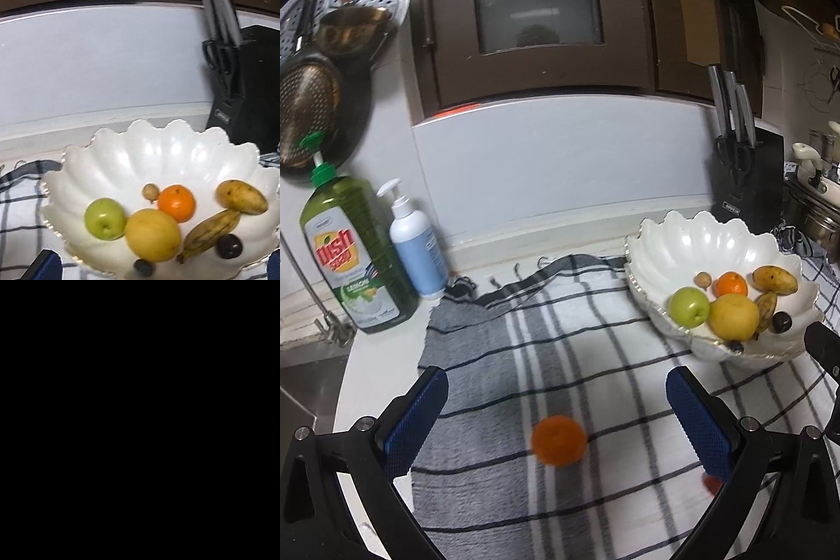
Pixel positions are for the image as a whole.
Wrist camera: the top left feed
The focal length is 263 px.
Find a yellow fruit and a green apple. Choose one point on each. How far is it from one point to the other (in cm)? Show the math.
Yellow fruit: pixel (153, 235), depth ≈ 24.9 cm
Green apple: pixel (104, 218), depth ≈ 27.2 cm
Gap in the image plane ≈ 5.4 cm
Depth gap = 27.2 - 24.9 = 2.3 cm
Straight-line distance = sqrt(gap in the image plane^2 + depth gap^2) = sqrt(5.4^2 + 2.3^2) = 5.9 cm
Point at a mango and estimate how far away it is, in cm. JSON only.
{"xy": [241, 197], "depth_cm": 29.2}
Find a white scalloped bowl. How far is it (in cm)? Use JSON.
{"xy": [160, 147], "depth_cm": 40.3}
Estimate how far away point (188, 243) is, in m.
0.270
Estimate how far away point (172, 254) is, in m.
0.255
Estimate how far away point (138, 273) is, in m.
0.254
